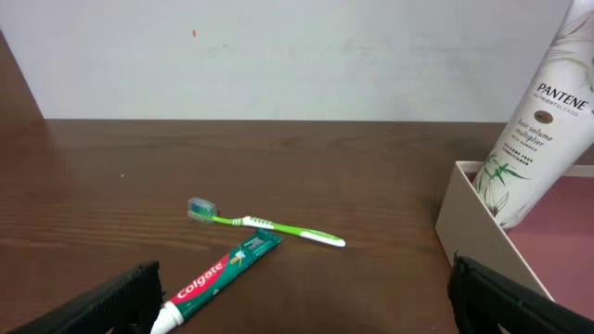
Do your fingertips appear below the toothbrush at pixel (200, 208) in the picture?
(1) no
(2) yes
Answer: 2
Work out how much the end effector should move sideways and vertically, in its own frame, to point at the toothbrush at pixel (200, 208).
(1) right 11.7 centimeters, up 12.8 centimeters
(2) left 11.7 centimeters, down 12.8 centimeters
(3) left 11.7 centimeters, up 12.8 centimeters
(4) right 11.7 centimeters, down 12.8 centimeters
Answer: 2
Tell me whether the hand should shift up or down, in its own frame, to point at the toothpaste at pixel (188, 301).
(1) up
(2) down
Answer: 2
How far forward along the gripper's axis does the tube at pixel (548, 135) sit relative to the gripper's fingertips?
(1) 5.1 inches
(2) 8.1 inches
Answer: 1
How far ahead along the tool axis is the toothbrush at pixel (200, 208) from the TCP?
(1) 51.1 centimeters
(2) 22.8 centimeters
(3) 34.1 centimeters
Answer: 2
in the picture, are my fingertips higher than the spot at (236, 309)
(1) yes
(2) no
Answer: 1
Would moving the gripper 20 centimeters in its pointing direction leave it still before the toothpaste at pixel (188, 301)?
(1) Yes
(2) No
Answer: 2
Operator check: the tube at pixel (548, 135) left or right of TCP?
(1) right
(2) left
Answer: 1
